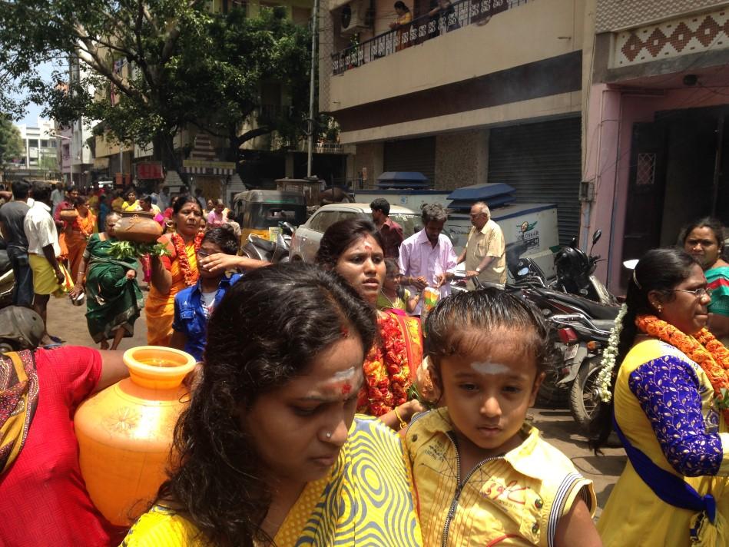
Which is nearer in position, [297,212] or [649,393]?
[649,393]

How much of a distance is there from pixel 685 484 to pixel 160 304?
3.32m

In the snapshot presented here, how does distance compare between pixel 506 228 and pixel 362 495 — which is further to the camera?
pixel 506 228

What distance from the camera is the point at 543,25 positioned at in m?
10.5

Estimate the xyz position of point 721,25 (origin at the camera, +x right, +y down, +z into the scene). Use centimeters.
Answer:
(418, -290, 739)

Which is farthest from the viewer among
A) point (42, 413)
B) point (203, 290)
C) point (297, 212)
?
point (297, 212)

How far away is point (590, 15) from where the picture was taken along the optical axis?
9016 millimetres

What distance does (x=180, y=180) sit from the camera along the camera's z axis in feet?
74.0

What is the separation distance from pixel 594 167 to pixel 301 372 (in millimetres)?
8935

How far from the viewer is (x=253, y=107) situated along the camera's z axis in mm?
22859

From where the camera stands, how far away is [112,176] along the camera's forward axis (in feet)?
139

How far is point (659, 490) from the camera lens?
6.87 ft

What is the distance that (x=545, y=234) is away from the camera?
9133 mm

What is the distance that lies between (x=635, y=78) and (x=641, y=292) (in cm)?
715

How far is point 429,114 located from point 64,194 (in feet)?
46.1

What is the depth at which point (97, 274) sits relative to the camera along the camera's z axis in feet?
17.3

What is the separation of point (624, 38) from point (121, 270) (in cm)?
722

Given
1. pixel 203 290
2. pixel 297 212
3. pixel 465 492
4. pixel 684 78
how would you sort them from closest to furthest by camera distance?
pixel 465 492 < pixel 203 290 < pixel 684 78 < pixel 297 212

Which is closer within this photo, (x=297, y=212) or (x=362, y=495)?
(x=362, y=495)

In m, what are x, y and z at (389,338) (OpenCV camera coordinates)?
(0.09, 0.24, 2.34)

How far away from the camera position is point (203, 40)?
758 inches

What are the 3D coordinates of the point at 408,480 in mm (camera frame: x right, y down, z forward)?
(99, 469, 1430)

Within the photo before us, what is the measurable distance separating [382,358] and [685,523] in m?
1.14
